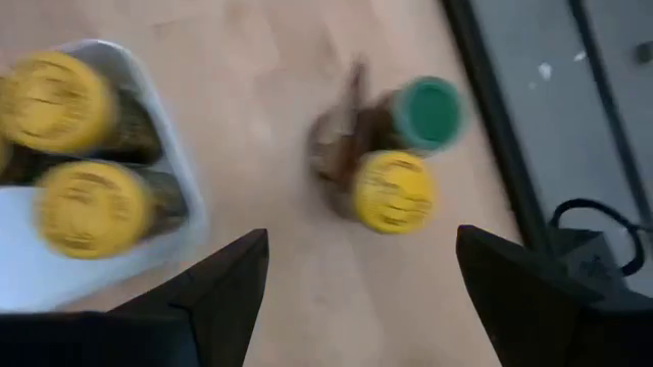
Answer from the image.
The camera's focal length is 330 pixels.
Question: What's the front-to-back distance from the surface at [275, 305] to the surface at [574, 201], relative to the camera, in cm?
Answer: 83.4 cm farther.

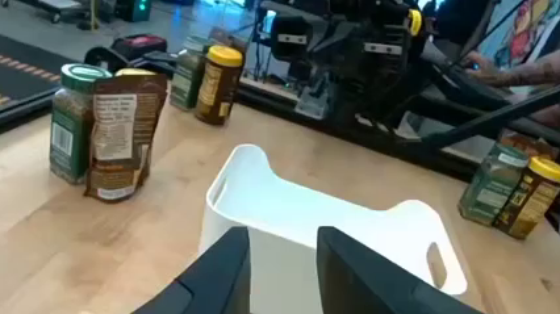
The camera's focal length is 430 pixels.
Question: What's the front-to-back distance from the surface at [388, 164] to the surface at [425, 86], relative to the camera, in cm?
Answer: 33.8 cm farther.

